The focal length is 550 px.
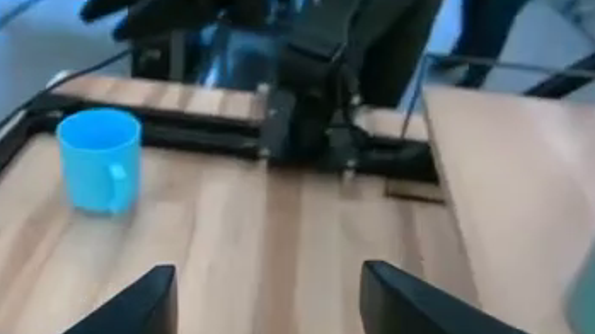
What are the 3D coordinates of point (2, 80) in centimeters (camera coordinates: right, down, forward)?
(-147.0, -43.4, 258.5)

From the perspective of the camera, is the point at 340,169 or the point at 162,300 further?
the point at 340,169

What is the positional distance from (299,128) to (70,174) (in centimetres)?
28.2

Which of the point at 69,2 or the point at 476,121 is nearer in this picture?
the point at 476,121

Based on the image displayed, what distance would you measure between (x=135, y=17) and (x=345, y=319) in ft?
1.053

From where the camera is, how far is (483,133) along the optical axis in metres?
0.539

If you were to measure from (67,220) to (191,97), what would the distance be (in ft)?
1.038

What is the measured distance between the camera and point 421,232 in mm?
645

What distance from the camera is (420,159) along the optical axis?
0.720 m

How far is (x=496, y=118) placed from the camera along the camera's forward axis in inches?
22.48

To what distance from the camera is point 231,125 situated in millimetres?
751

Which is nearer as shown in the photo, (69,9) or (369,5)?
(369,5)

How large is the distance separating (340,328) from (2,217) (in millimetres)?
371

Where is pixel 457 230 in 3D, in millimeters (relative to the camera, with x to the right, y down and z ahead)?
(112, 46, 414)

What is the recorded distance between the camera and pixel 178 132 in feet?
2.372

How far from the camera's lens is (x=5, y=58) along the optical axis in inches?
109.86

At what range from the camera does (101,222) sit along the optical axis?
0.573 metres

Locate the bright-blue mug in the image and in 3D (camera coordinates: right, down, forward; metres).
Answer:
[99, 161], at (-0.198, -0.006, 0.531)
